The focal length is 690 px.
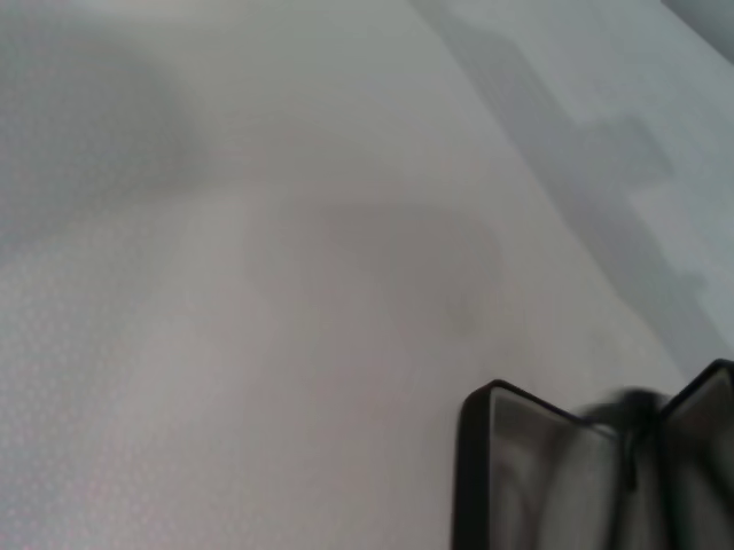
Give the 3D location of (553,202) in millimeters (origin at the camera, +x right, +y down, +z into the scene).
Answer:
(89, -38, 348)

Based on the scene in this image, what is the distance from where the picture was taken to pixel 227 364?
206 millimetres

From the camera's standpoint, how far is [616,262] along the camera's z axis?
0.352 meters

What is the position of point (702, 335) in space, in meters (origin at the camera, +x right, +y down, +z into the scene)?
(0.170, 0.030, 0.364)

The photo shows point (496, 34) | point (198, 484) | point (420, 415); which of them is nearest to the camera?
point (198, 484)

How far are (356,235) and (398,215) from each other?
2.6 cm

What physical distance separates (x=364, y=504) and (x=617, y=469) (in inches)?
4.20

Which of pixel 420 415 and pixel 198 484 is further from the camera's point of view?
pixel 420 415

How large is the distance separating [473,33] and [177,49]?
19.1 centimetres

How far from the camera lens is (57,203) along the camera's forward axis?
20.0 centimetres

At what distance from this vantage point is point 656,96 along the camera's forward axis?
48.8cm

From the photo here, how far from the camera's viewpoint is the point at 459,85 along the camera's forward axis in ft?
1.156

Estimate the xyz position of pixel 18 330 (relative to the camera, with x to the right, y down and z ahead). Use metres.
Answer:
(-0.090, 0.014, 0.178)

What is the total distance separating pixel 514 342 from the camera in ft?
0.921

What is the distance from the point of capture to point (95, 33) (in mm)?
236

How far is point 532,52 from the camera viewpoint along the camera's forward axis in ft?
1.368

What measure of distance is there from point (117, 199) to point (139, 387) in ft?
0.195

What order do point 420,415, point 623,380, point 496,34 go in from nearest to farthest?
point 420,415 → point 623,380 → point 496,34

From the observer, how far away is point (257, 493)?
7.62 inches

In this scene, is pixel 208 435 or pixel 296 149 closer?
pixel 208 435

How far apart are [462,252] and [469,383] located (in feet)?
0.196

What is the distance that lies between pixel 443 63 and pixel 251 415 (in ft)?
0.734

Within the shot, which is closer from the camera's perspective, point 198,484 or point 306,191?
point 198,484
